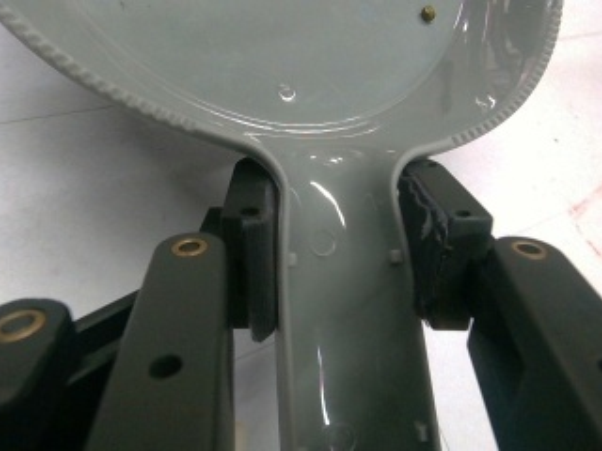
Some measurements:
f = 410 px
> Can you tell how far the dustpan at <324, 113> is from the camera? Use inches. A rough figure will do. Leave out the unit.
5
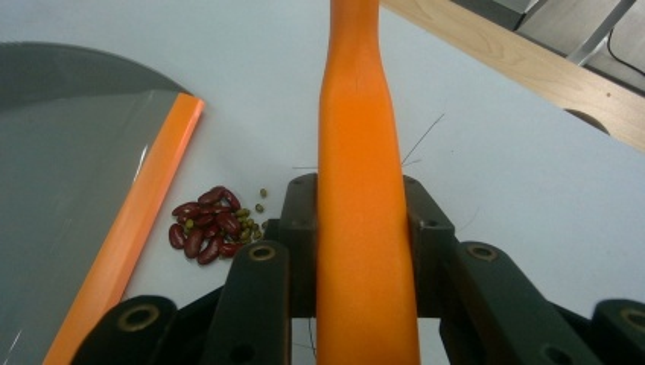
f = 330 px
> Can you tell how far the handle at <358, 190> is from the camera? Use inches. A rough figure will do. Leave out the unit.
3
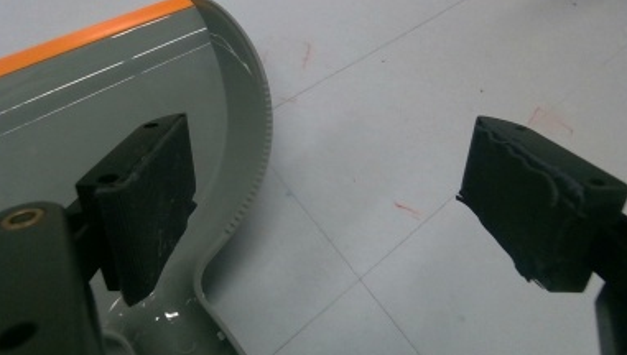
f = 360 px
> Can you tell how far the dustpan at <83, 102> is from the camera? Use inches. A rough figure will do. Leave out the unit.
7
